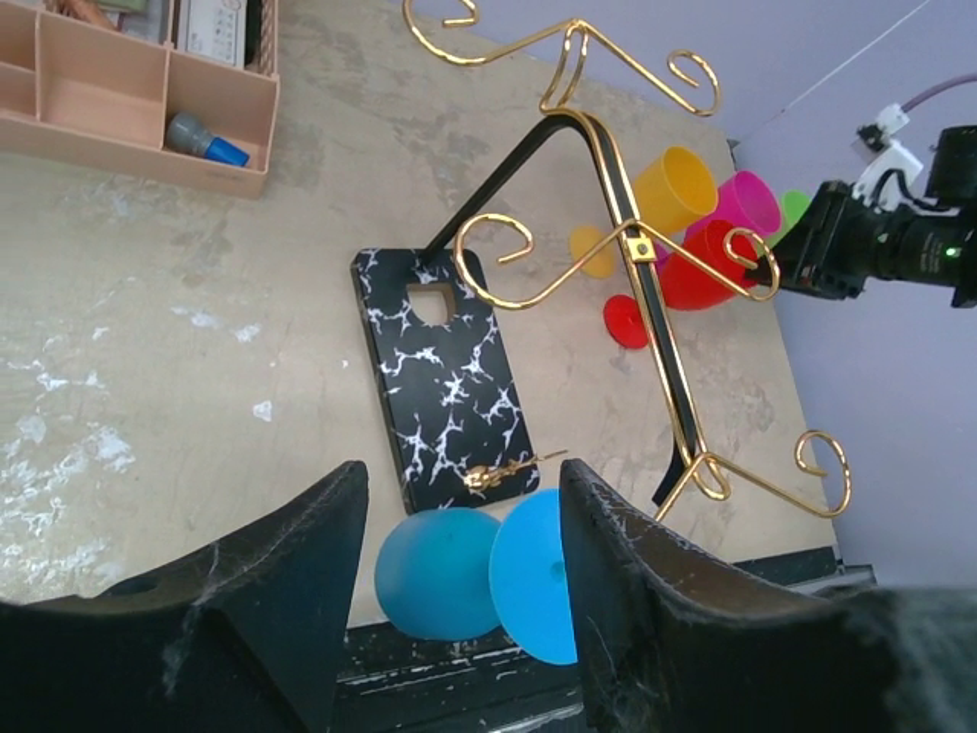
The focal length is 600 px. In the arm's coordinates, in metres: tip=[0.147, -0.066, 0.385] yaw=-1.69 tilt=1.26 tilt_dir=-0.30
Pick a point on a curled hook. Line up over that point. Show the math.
Curled hook: pixel (574, 26)
Spot straight below the gripper: (239, 565)
Offset right in the picture ≈ 0.115 m
Offset up in the picture ≈ 0.320 m
Picture right, in the arm's axes = (cos(yaw), sin(yaw)) = (cos(-1.69), sin(-1.69)) = (-0.119, -0.993)
Picture up, in the arm's axes = (-sin(yaw), cos(yaw)) = (0.993, -0.119)
Move = offset right * picture right + offset up * picture up = 0.115 * (-0.119, -0.993) + 0.320 * (0.993, -0.119) = (0.304, -0.152) m
Target = tip + move = (0.147, -0.066) + (0.304, -0.152) = (0.451, -0.218) m
Distance to move = sqrt(0.304^2 + (-0.152)^2) = 0.340 m
Already lined up (within 0.02 m)? 0.340 >= 0.02, so no
